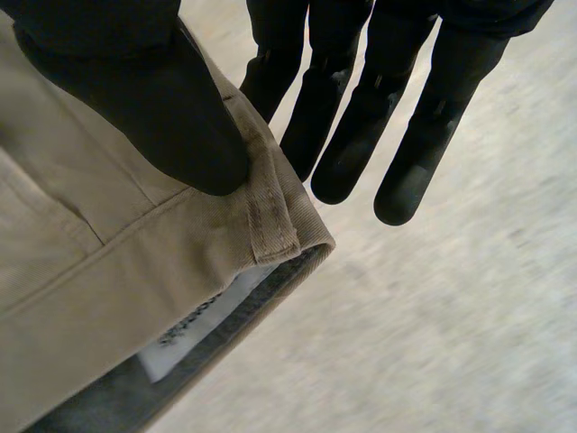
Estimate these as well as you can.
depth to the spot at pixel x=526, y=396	63.3 cm
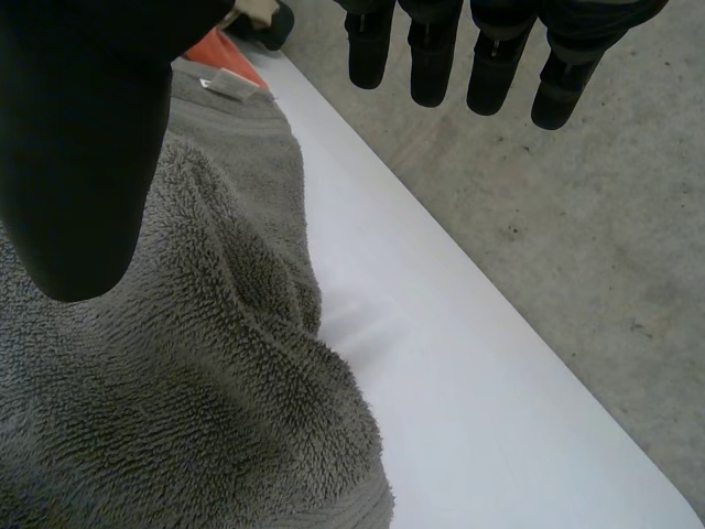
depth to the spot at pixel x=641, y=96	53.9 cm
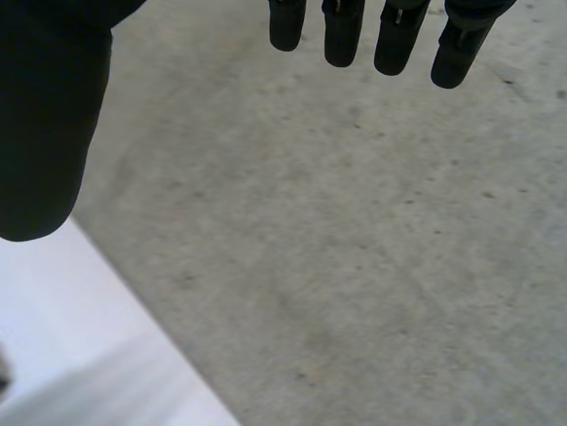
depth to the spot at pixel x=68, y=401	32.7 cm
